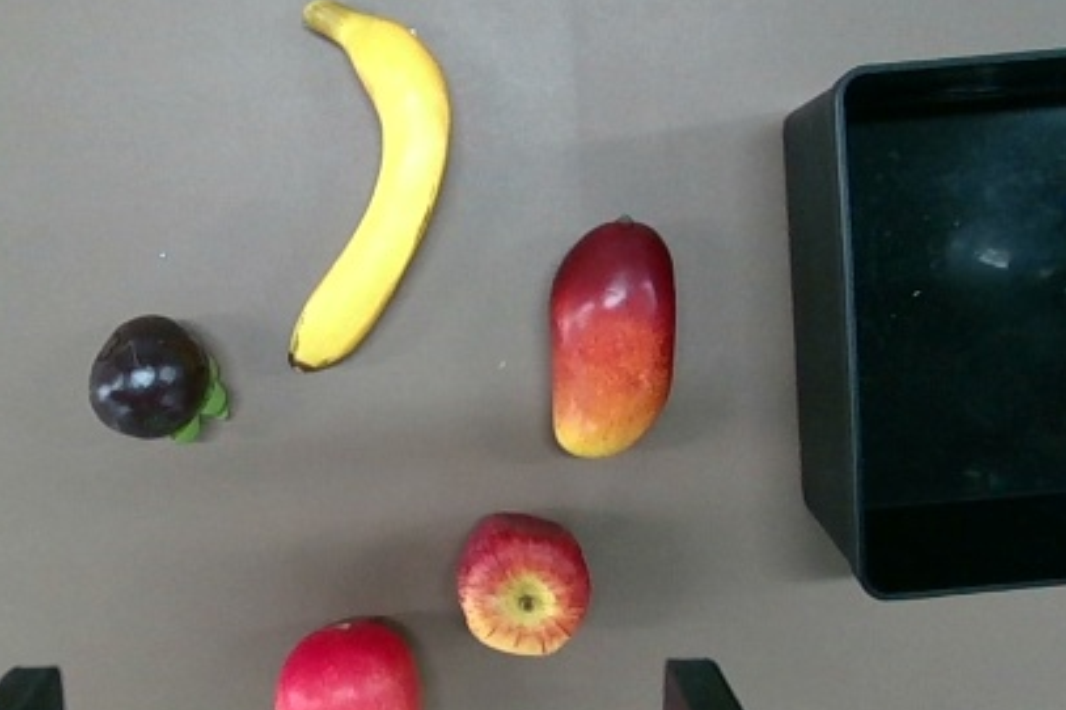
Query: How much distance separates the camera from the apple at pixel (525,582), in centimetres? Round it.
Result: Roughly 50 cm.
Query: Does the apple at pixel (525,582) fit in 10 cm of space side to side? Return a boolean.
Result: True
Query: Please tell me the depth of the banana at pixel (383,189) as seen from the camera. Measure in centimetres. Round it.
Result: Depth: 51 cm.
